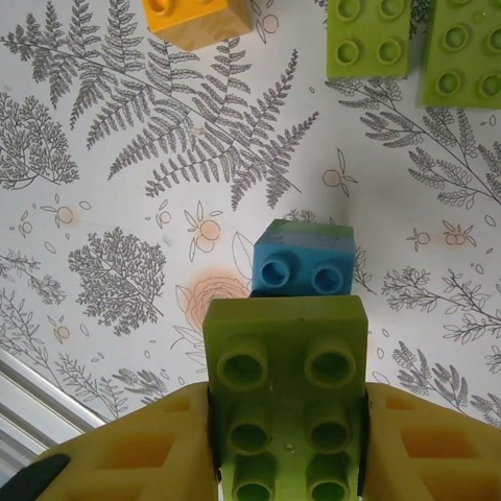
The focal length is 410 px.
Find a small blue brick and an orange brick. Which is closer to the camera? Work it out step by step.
Small blue brick: pixel (303, 261), depth ≈ 10.5 cm
Orange brick: pixel (196, 16), depth ≈ 14.7 cm
Depths: 10.5 < 14.7
Closer: small blue brick
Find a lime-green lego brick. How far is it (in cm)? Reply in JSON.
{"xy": [288, 386], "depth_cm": 8.1}
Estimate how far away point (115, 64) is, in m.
0.194
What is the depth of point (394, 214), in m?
0.194
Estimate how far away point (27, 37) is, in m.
0.197
